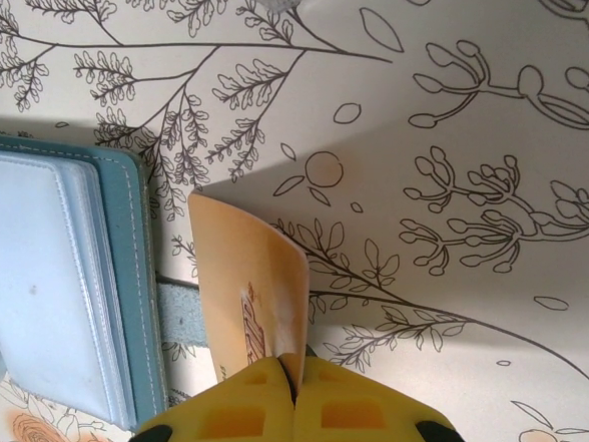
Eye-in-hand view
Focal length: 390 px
What is the distance between the camera and the tan credit card at (250, 279)?
3.9 in
how about the surface at (299, 221), is it farther than 5 in from the camera
(Y/N)
N
How much distance separates the camera from the surface at (191, 407)?
2.7 in
